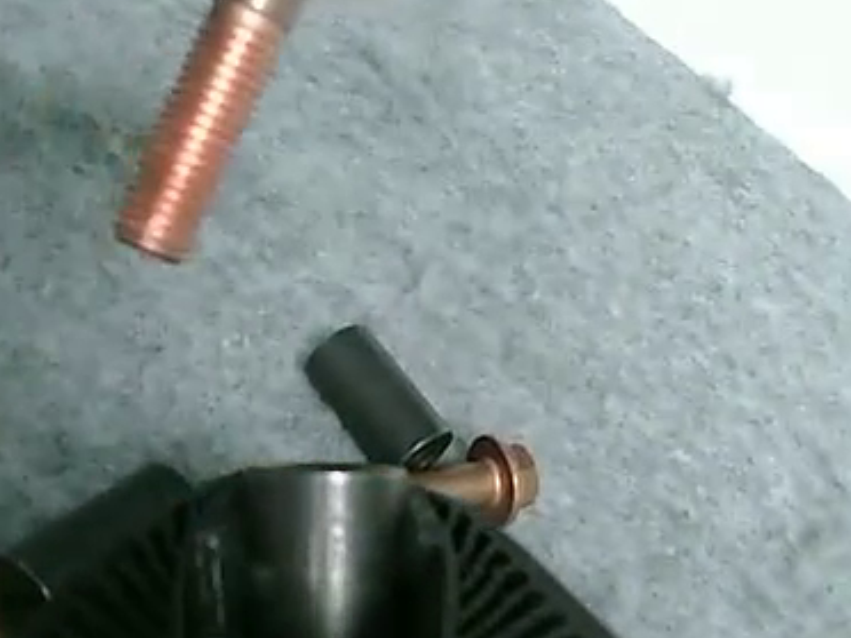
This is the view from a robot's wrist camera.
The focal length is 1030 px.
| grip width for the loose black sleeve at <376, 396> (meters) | 0.018 |
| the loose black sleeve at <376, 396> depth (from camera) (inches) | 8.9 |
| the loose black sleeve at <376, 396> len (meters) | 0.036 |
